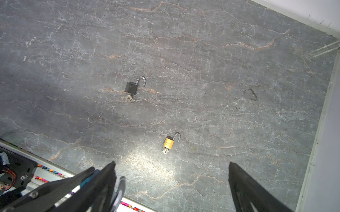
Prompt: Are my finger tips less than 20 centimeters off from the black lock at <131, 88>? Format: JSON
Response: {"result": false}

